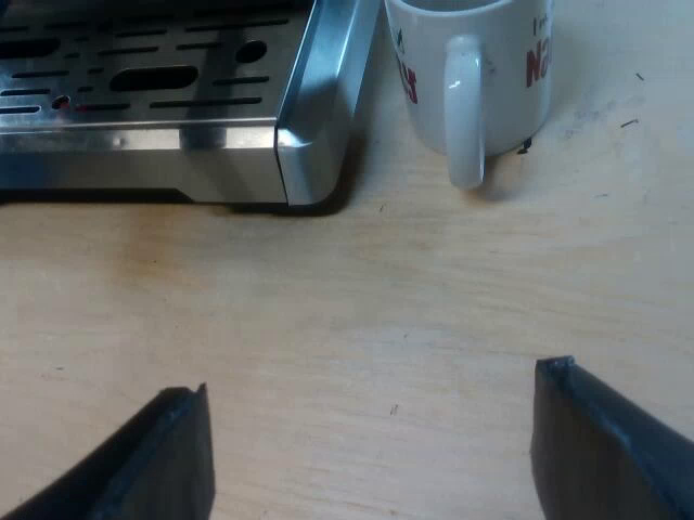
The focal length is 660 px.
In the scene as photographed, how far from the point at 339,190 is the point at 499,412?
15.9 centimetres

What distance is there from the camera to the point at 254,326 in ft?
1.12

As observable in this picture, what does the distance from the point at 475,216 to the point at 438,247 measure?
0.088 ft

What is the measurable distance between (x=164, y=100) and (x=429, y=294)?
0.18 meters

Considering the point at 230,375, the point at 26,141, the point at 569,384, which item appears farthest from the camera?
the point at 26,141

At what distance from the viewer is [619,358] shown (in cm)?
29.1

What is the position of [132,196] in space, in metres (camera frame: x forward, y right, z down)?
(0.415, -0.140, -0.047)

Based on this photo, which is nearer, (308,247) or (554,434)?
(554,434)

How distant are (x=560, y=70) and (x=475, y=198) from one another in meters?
0.10

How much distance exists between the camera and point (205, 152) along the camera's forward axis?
1.144 ft

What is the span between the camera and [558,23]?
41.7 cm

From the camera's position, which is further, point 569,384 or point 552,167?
point 552,167

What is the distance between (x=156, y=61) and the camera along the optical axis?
0.39 metres

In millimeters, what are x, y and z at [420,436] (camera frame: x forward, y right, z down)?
(292, 28, 72)

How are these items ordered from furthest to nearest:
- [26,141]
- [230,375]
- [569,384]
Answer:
[26,141] > [230,375] > [569,384]

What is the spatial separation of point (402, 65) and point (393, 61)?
9.3 centimetres

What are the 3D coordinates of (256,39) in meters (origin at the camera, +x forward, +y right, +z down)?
(0.380, -0.057, -0.133)

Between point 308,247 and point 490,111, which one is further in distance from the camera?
point 308,247

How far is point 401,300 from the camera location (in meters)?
0.33

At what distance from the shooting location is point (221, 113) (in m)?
0.35

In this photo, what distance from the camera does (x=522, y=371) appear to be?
298 mm

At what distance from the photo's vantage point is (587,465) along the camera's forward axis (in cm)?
9.4

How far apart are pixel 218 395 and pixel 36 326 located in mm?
126
